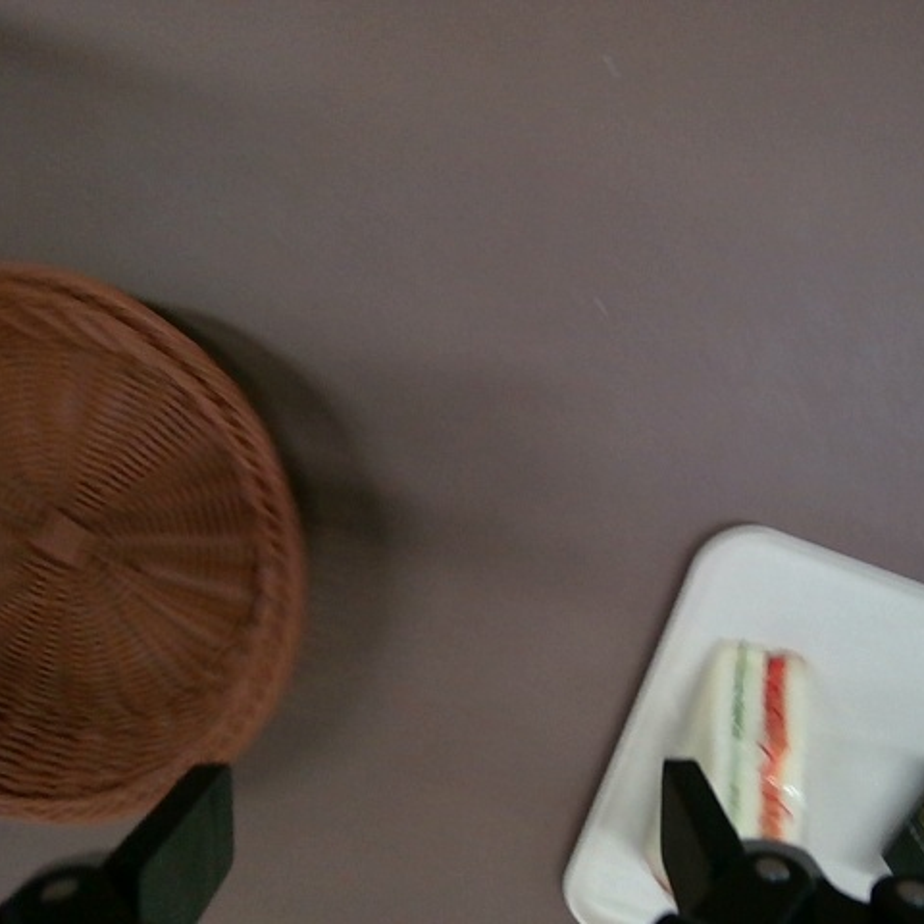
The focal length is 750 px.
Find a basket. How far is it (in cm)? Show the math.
Position in the image: (116, 539)
Edges: (117, 293), (117, 815)
Span in the image = 815 - 293 = 522 px
Actual span ≈ 26.4 cm
Depth = focal length × actual span / span in the image = 750 × 26.4 / 522 = 37.9 cm
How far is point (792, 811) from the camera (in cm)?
35.6
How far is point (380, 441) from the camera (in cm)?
40.8
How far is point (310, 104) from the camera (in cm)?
38.6
